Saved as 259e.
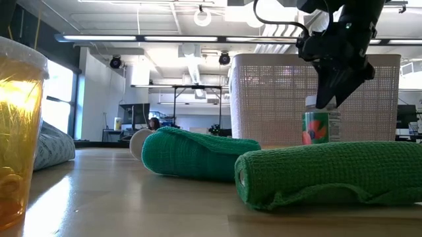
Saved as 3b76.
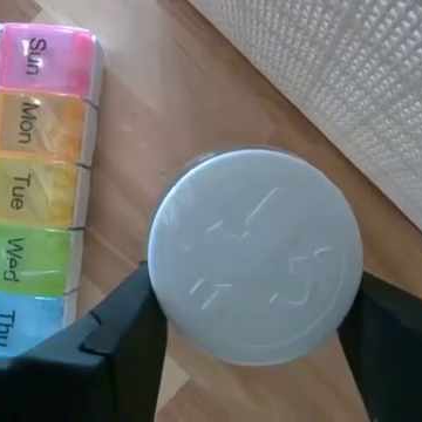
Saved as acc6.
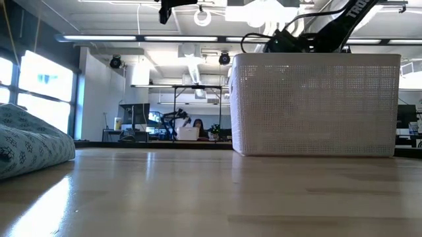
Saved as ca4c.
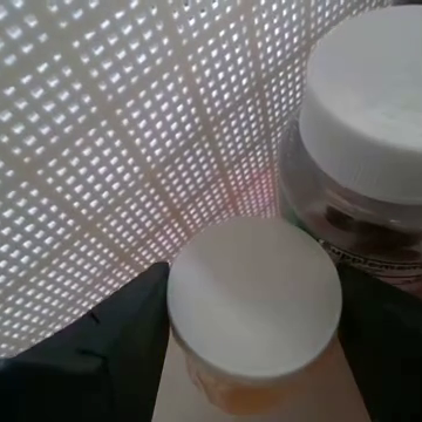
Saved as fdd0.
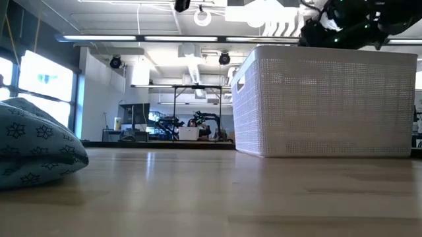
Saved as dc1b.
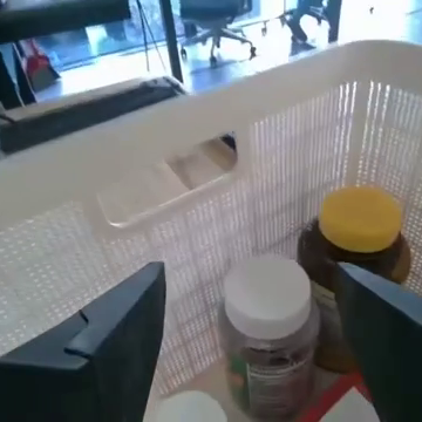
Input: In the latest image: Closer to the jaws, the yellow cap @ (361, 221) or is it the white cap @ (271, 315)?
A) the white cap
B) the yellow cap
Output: A
